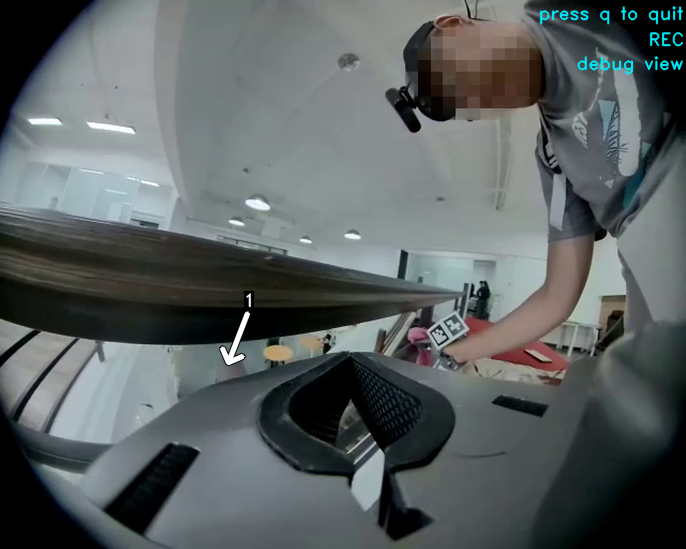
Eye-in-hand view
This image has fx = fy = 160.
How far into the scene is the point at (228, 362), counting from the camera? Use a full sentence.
Looking through the camera, the point at (228, 362) is about 387 cm away.
